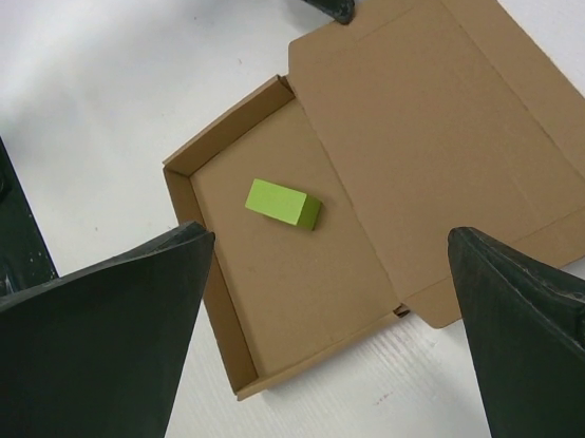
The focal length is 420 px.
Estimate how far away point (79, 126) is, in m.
0.478
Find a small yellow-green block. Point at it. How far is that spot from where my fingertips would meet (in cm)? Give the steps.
Where the fingertips would meet: pixel (328, 233), depth ≈ 14.9 cm
Small yellow-green block: pixel (282, 203), depth ≈ 30.6 cm
Forward = object depth - fingertip depth = 30.6 - 14.9 = 15.7 cm
Right of the fingertips ≈ -3.6 cm
Down from the fingertips ≈ -0.3 cm
Distance = √(forward² + right² + down²) = √(15.7² + (-3.6)² + (-0.3)²) = 16.1 cm
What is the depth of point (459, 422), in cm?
25.1
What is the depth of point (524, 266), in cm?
10.0
